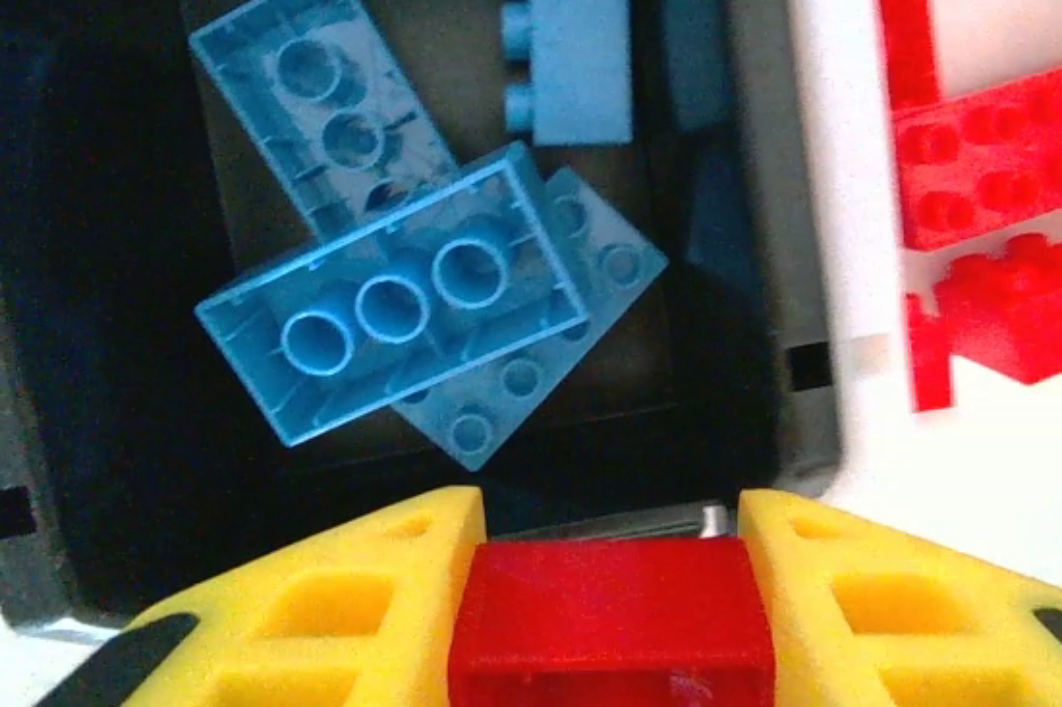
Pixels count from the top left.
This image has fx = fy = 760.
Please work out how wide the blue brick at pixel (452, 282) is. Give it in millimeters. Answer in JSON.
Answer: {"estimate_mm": 31}
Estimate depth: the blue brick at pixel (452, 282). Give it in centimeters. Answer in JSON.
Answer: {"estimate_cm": 13.5}
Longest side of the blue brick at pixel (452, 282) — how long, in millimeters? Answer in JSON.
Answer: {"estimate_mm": 63}
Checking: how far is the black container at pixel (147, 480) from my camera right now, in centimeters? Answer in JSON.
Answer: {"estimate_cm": 13.3}
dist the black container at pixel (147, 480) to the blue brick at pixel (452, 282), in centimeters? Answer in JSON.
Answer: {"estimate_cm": 6.4}
